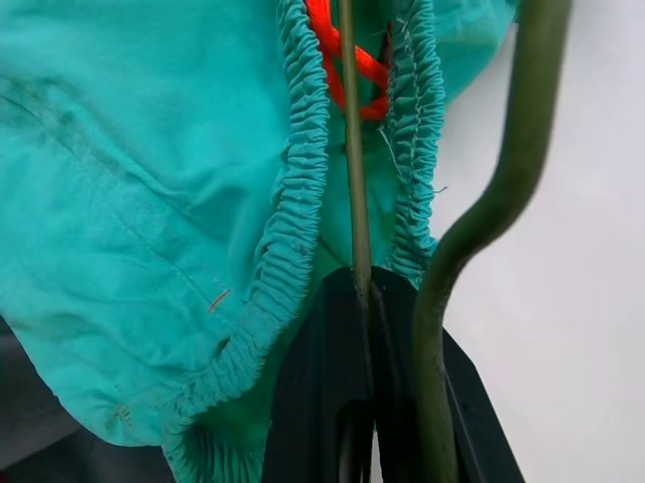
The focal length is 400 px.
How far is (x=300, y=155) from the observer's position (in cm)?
9.4

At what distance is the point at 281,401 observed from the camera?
0.061m

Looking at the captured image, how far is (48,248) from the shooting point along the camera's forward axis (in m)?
0.116

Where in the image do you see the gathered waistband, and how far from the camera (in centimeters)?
[292,201], 9.2 centimeters

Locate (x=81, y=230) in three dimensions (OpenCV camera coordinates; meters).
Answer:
(-0.070, -0.003, 0.117)

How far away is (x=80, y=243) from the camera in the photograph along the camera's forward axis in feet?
0.381

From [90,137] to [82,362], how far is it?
6.6cm

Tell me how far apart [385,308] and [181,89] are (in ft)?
0.307

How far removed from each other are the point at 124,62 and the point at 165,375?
9.4 cm

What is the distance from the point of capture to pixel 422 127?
103mm

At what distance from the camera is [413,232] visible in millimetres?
100

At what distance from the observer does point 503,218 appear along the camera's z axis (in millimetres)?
47

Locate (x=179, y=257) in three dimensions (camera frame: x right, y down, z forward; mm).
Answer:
(-39, 5, 114)

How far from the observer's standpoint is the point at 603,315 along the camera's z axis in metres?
0.201

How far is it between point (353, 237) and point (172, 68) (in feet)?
0.271
